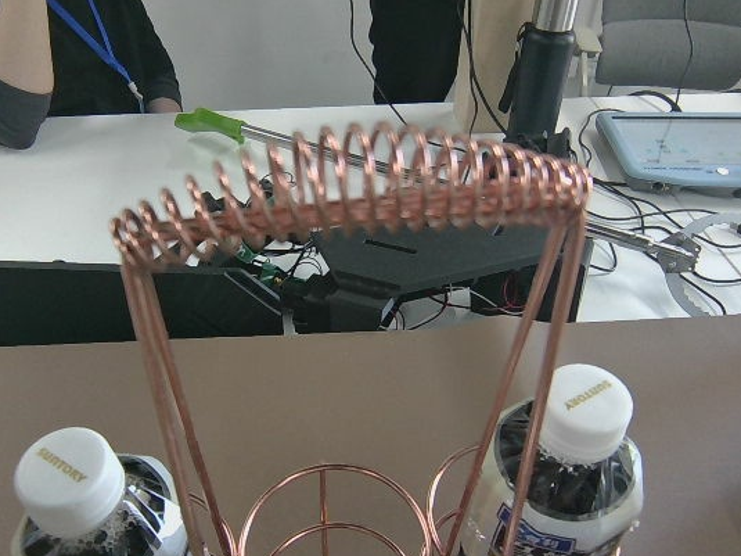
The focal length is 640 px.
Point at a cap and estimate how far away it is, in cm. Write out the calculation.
Pixel: (69, 473)
Opposite edges: (42, 437), (97, 526)
Size in the image = √((97 - 42)² + (526 - 437)²) = 105 px
Real size ≈ 3.3 cm
Distance from the camera = focal length × real size / size in the image = 640 × 3.3 / 105 = 20.1 cm
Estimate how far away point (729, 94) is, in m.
1.129
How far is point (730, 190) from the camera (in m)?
0.877
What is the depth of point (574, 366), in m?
0.225
